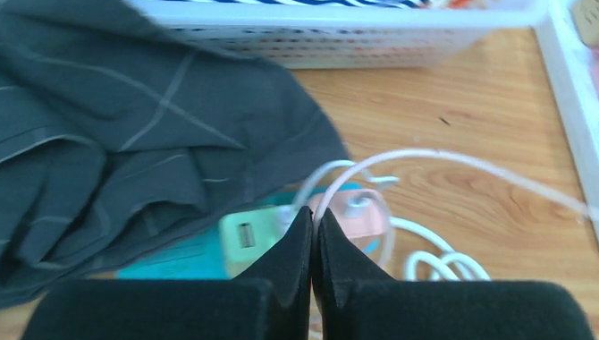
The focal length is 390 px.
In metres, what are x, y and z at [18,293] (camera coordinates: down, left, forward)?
(0.062, 0.141, 0.200)

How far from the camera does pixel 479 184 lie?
1.054 feet

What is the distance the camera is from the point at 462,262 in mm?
264

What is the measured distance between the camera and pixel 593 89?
35.1cm

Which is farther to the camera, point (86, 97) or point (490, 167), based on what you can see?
point (490, 167)

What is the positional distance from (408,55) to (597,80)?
0.197 m

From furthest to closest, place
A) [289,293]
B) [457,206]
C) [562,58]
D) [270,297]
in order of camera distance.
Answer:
1. [562,58]
2. [457,206]
3. [289,293]
4. [270,297]

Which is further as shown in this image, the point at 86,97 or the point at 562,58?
the point at 562,58

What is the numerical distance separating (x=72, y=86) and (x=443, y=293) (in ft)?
0.829

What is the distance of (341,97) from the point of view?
12.94 inches

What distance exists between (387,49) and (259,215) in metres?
0.177

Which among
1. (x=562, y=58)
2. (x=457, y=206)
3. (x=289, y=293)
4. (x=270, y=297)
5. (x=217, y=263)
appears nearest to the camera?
(x=270, y=297)

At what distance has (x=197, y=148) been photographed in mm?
271

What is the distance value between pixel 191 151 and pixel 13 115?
0.326 ft

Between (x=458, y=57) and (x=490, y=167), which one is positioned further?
(x=458, y=57)

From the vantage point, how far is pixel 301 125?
271mm

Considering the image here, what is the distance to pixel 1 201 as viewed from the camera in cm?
21.3

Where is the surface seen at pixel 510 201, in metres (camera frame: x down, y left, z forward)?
(0.027, -0.180, 0.320)

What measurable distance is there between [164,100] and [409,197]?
193mm

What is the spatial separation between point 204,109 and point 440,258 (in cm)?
19.3

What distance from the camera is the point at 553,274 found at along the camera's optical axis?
0.301m

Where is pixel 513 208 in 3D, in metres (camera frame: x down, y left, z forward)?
(0.033, -0.182, 0.319)

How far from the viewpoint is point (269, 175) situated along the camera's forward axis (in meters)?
0.229
